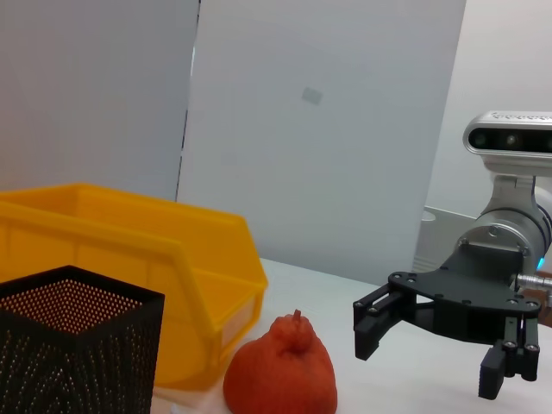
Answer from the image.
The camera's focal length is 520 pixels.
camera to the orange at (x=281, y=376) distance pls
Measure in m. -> 0.356m
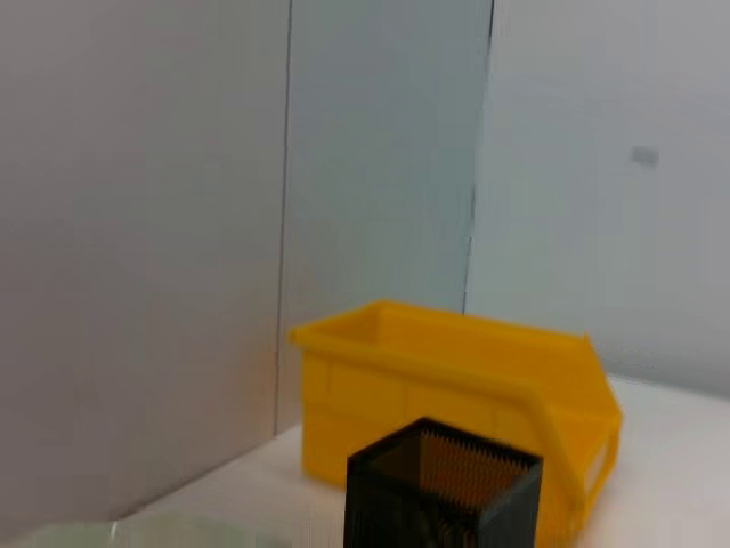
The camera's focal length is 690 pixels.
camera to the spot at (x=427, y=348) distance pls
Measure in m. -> 0.597m
